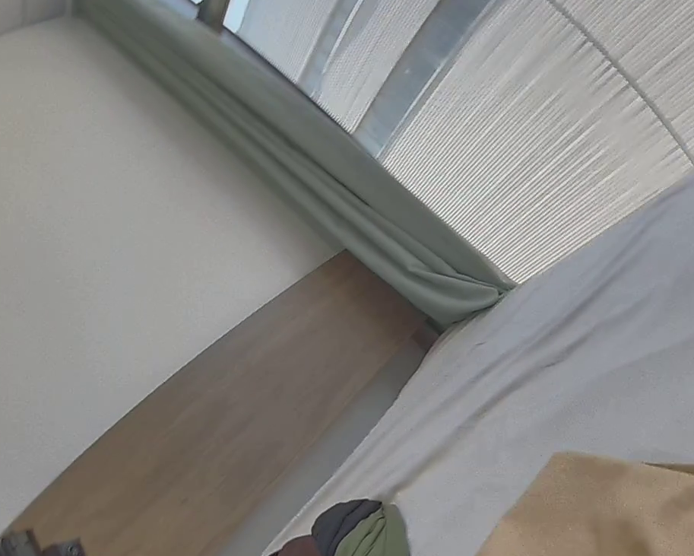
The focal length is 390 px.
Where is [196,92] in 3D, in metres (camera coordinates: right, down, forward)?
(-0.596, -0.742, 1.528)

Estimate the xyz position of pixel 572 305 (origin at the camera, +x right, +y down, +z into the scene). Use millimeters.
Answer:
(388, 33, 617)

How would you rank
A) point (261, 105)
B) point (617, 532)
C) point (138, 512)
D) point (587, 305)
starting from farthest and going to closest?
1. point (261, 105)
2. point (138, 512)
3. point (587, 305)
4. point (617, 532)

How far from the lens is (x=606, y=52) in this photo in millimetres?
843

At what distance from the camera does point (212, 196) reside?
144.0 cm

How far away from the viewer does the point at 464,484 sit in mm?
402

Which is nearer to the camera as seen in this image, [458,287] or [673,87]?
[673,87]

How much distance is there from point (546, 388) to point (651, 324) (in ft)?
0.50

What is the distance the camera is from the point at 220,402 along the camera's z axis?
995 mm

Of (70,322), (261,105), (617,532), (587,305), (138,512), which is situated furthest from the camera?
(261,105)

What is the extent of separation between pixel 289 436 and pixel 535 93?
114.6 cm

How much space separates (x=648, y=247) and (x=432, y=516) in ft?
1.82

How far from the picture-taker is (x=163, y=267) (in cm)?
120.9

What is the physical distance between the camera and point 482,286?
3.906ft

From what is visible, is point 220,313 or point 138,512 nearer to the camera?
point 138,512

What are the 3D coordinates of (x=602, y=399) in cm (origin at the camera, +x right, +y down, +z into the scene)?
(25.2, 11.0, 32.4)

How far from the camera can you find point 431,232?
124.1 cm

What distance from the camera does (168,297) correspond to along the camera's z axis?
1.16 meters

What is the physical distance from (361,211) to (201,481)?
3.022ft

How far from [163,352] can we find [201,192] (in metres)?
0.63

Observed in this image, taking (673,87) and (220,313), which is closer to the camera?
(673,87)

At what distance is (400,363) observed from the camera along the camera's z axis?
1.28 m

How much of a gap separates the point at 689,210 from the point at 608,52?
1.825ft
